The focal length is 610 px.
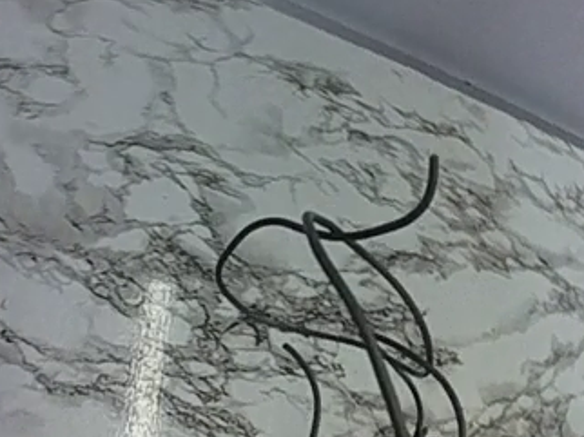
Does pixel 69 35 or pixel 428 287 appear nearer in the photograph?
pixel 69 35

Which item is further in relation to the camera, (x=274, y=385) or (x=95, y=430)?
(x=274, y=385)

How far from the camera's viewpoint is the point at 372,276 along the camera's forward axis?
521mm

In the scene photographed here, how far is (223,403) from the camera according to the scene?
42.1 centimetres

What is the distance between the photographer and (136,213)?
1.474 feet

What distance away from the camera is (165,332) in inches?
16.74

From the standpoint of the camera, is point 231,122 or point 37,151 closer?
point 37,151

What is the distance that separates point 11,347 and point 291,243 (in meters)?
0.233

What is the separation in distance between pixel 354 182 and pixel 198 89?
16.2 centimetres

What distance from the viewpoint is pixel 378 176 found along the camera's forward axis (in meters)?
0.569

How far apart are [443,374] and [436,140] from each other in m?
0.248

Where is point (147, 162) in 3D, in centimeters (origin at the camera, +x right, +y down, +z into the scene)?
(-11.3, -4.2, 47.0)

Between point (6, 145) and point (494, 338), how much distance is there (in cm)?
45.2

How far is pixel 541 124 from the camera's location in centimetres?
73.1

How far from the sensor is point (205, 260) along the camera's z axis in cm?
46.0

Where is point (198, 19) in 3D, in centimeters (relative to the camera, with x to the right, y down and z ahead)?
(-9.1, -18.2, 54.6)

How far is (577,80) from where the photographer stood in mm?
680
